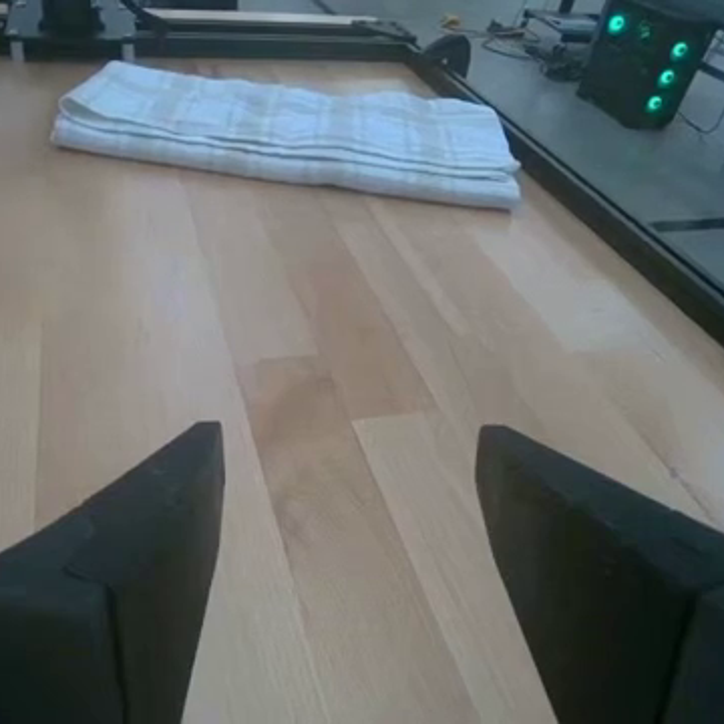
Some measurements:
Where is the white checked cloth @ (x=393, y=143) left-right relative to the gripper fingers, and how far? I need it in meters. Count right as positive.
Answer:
0.08
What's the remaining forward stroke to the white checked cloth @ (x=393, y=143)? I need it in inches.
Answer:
17
